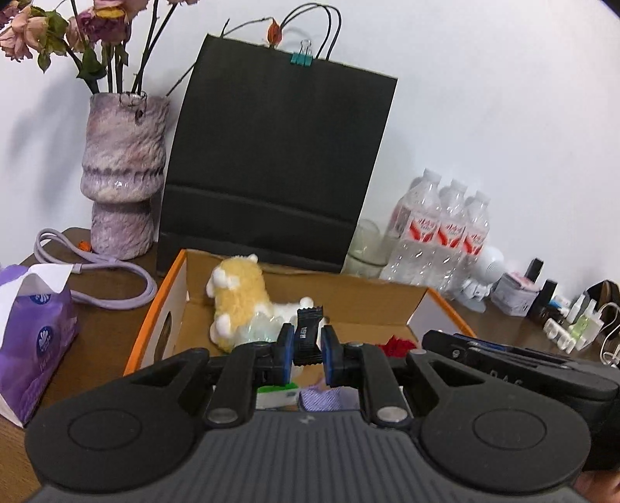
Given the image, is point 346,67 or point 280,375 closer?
point 280,375

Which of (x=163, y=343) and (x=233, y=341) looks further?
(x=233, y=341)

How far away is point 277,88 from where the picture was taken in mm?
309

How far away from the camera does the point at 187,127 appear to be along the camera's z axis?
0.304 meters

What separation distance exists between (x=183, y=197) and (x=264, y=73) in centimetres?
18.7

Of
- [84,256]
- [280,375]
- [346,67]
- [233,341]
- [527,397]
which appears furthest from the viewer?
[84,256]

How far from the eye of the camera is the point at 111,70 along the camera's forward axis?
243 millimetres

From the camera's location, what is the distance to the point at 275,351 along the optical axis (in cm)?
10.0

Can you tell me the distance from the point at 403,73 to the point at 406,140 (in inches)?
4.79

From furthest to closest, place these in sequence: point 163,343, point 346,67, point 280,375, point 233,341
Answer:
1. point 346,67
2. point 233,341
3. point 163,343
4. point 280,375

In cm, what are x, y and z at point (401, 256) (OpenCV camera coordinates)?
(16.3, -0.7, 49.0)

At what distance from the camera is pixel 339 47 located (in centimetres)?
37.1

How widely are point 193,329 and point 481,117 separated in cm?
59.7

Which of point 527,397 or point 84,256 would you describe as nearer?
point 527,397

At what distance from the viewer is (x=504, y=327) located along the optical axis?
49.3 cm

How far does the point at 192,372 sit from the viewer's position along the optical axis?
0.076 m

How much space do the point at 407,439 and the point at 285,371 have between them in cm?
5.2

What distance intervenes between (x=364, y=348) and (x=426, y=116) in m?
0.476

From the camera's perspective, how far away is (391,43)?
370 mm

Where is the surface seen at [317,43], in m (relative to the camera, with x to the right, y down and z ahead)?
(0.016, -0.343, 0.365)

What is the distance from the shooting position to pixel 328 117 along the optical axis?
0.325 m

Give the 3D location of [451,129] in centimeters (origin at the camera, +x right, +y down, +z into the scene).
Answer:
(26.2, -23.8, 44.5)

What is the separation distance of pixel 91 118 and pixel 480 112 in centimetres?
64.7
